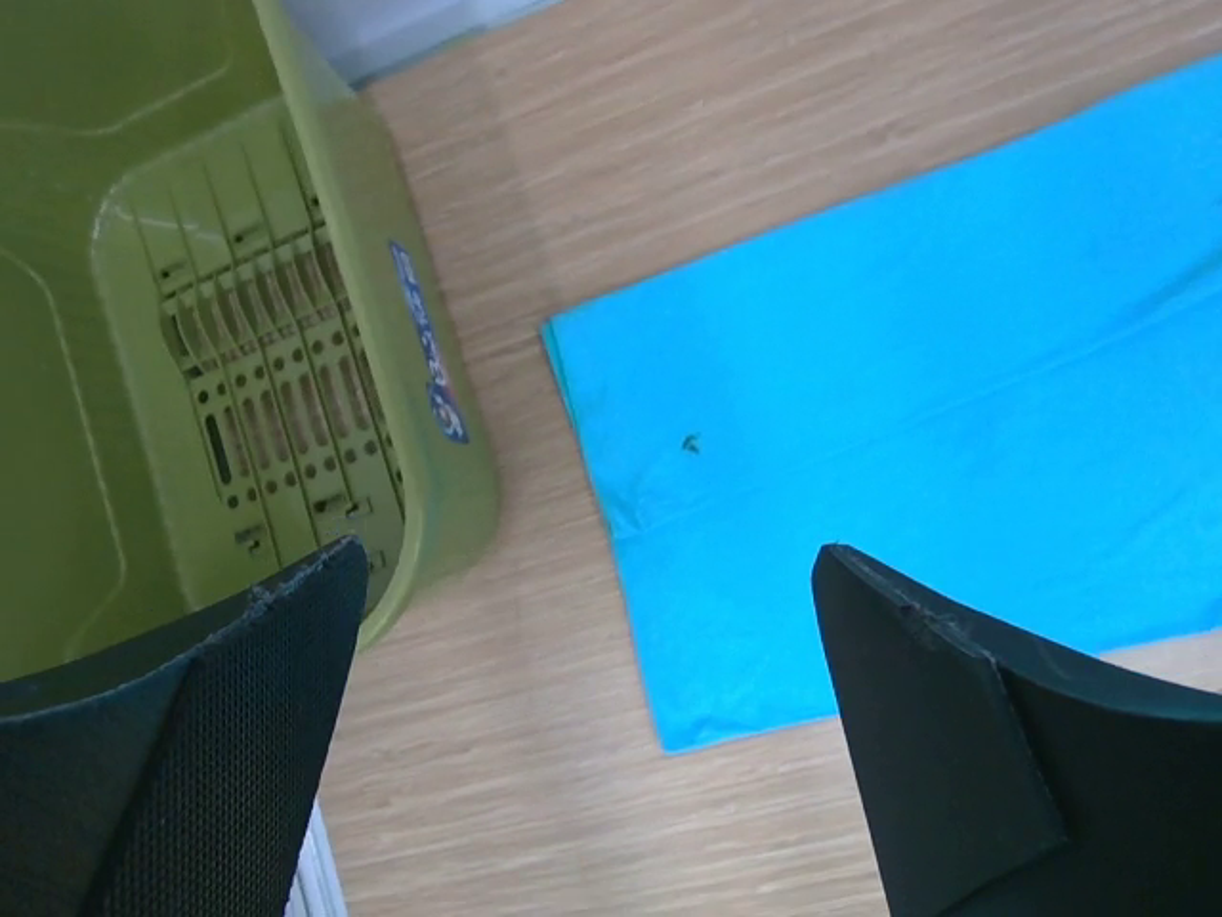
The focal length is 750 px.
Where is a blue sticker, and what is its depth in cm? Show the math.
Position in the image: (443, 402)
Opposite edges: (391, 243), (456, 441)
Span in pixels = √((456 - 391)² + (441 - 243)²) = 208 px
Actual span ≈ 11.4 cm
Depth = focal length × actual span / span in pixels = 750 × 11.4 / 208 = 41.1 cm
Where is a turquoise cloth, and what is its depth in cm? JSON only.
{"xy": [951, 373], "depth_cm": 43.0}
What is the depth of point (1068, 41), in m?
0.418
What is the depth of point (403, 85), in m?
0.501
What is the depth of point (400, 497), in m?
0.486
